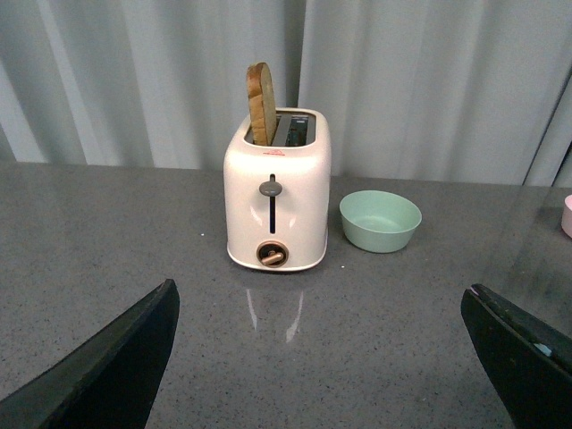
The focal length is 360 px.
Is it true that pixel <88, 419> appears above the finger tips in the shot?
no
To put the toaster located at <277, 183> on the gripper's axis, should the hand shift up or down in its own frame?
down
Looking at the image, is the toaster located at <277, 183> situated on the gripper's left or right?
left
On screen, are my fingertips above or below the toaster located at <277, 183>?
below
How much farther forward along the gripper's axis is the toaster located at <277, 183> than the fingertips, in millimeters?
273 mm
